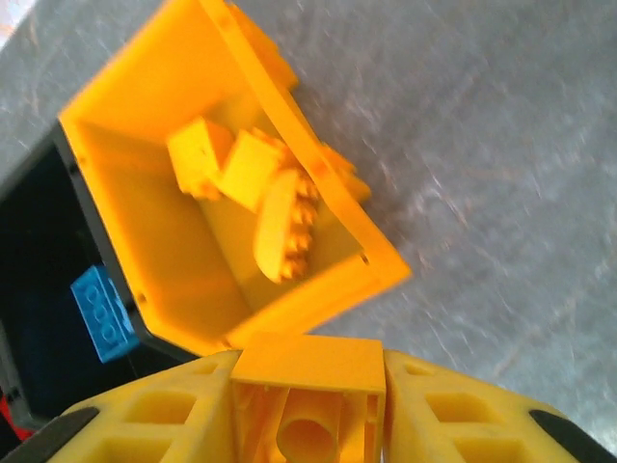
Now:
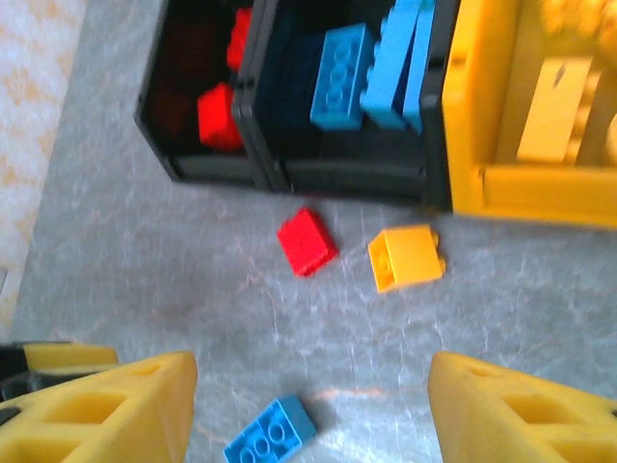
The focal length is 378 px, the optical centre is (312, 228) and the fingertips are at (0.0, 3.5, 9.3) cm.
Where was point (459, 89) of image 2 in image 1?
[154, 318]
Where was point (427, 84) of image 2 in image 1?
[134, 324]
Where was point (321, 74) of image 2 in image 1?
[87, 321]
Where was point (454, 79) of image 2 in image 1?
[147, 313]
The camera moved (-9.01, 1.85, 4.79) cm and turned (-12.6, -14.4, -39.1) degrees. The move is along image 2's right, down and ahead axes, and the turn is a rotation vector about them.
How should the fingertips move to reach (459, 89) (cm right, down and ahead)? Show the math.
Same point in image 1: (154, 318)
Lens distortion: small
Corrected for the turn = (154, 318) rotated by (12.6, 14.4, 39.1) degrees = (258, 155)
Parallax in x = 258 - 459 = -201 px
Pixels from centre = 258 - 312 = -54 px
Depth = (focal length × move right - pixels from centre × move ahead) / parallax = (378 × (-9.01) - (-54) × 4.79) / (-201) = (-3405.78 - (-258.66)) / (-201) = -3147.12 / (-201) = 15.7 cm
Right of the camera = (x - centre x) × depth / focal length = (459 - 312) × 15.7 / 378 = 6.1 cm
Down from the camera = (y - centre y) × depth / focal length = (89 - 228) × 15.7 / 378 = -5.8 cm
From the fingertips = (right, down, depth) - fingertips = (6.1, -5.8, 15.7) - (0.0, 3.5, 9.3) = (6.1, -9.3, 6.4) cm
Would the fingertips close on that exact spot? no
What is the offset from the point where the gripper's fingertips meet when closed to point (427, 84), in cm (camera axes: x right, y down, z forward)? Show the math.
Same point in image 1: (134, 324)
Lens distortion: small
Corrected for the turn = (134, 324) rotated by (12.6, 14.4, 39.1) degrees = (242, 149)
Parallax in x = 242 - 427 = -185 px
Pixels from centre = 242 - 312 = -70 px
Depth = (focal length × move right - pixels from centre × move ahead) / parallax = (378 × (-9.01) - (-70) × 4.79) / (-185) = (-3405.78 - (-335.3)) / (-185) = -3070.48 / (-185) = 16.6 cm
Right of the camera = (x - centre x) × depth / focal length = (427 - 312) × 16.6 / 378 = 5.1 cm
Down from the camera = (y - centre y) × depth / focal length = (84 - 228) × 16.6 / 378 = -6.3 cm
From the fingertips = (right, down, depth) - fingertips = (5.1, -6.3, 16.6) - (0.0, 3.5, 9.3) = (5.1, -9.8, 7.3) cm
Would the fingertips close on that exact spot? no
